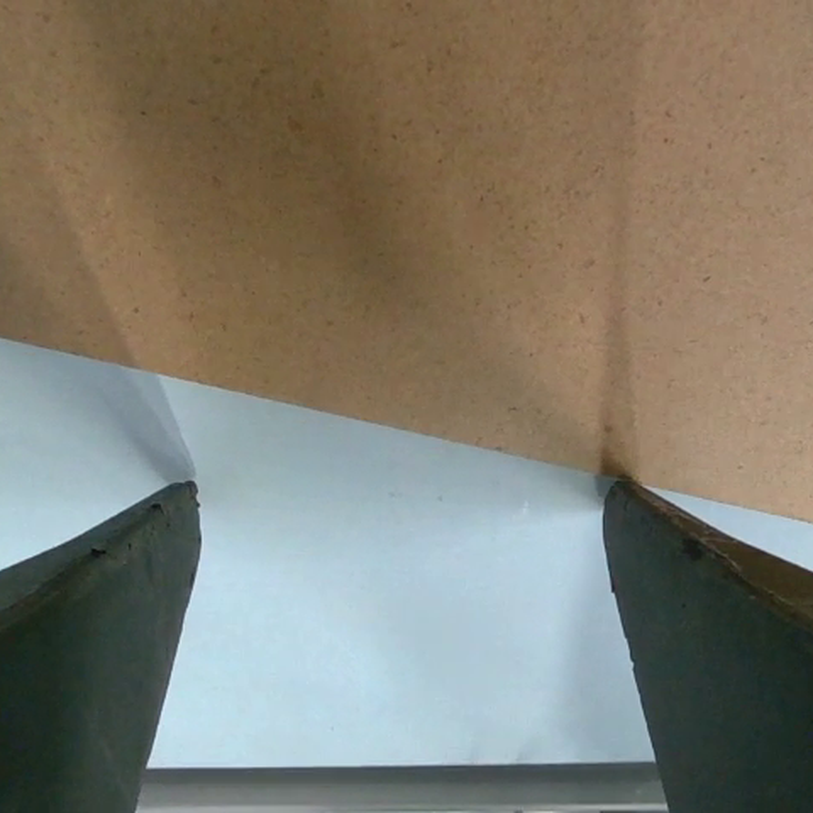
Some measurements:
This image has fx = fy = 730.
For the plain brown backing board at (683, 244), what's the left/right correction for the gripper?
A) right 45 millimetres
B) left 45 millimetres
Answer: A
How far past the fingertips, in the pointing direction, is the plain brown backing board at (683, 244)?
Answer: 11 millimetres.
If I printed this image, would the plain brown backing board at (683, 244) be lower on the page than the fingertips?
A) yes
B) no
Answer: B
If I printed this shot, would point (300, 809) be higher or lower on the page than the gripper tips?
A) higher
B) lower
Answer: B
